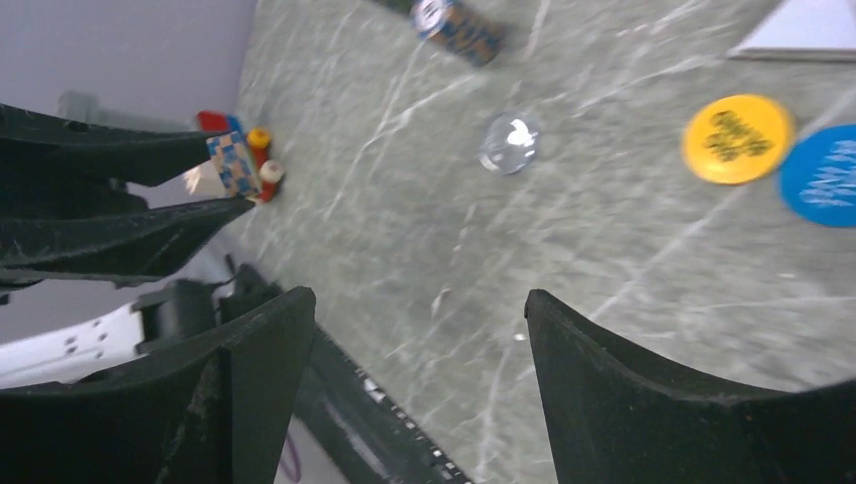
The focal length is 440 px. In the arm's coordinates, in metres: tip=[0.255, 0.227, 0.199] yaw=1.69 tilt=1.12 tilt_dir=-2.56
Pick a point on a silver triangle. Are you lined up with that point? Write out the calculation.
Silver triangle: pixel (788, 37)
Going straight down, the gripper lands at: (625, 281)
Gap right in the image ≈ 0.091 m
Gap up in the image ≈ 0.129 m
Image right, in the arm's axes = (cos(yaw), sin(yaw)) = (cos(1.69), sin(1.69)) = (-0.119, 0.993)
Image up, in the arm's axes = (-sin(yaw), cos(yaw)) = (-0.993, -0.119)
Move = gap right × image right + gap up × image up = 0.091 × (-0.119, 0.993) + 0.129 × (-0.993, -0.119) = (-0.139, 0.075) m
New position = tip + move = (0.255, 0.227) + (-0.139, 0.075) = (0.116, 0.302) m
Length of the move = √((-0.139)² + 0.075²) = 0.158 m
Lined up (within 0.02 m)? 0.158 ≥ 0.02, so no
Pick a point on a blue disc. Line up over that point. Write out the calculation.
Blue disc: pixel (819, 166)
Going straight down, the gripper lands at: (625, 281)
Gap right in the image ≈ 0.100 m
Gap up in the image ≈ 0.060 m
Image right, in the arm's axes = (cos(yaw), sin(yaw)) = (cos(1.69), sin(1.69)) = (-0.119, 0.993)
Image up, in the arm's axes = (-sin(yaw), cos(yaw)) = (-0.993, -0.119)
Move = gap right × image right + gap up × image up = 0.100 × (-0.119, 0.993) + 0.060 × (-0.993, -0.119) = (-0.071, 0.092) m
New position = tip + move = (0.255, 0.227) + (-0.071, 0.092) = (0.184, 0.319) m
Length of the move = √((-0.071)² + 0.092²) = 0.116 m
Lined up before the move (within 0.02 m)? 0.116 ≥ 0.02, so no
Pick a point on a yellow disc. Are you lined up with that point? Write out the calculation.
Yellow disc: pixel (738, 135)
Going straight down, the gripper lands at: (625, 281)
Gap right in the image ≈ 0.067 m
Gap up in the image ≈ 0.083 m
Image right, in the arm's axes = (cos(yaw), sin(yaw)) = (cos(1.69), sin(1.69)) = (-0.119, 0.993)
Image up, in the arm's axes = (-sin(yaw), cos(yaw)) = (-0.993, -0.119)
Move = gap right × image right + gap up × image up = 0.067 × (-0.119, 0.993) + 0.083 × (-0.993, -0.119) = (-0.090, 0.057) m
New position = tip + move = (0.255, 0.227) + (-0.090, 0.057) = (0.165, 0.284) m
Length of the move = √((-0.090)² + 0.057²) = 0.107 m
Lined up (within 0.02 m)? 0.107 ≥ 0.02, so no
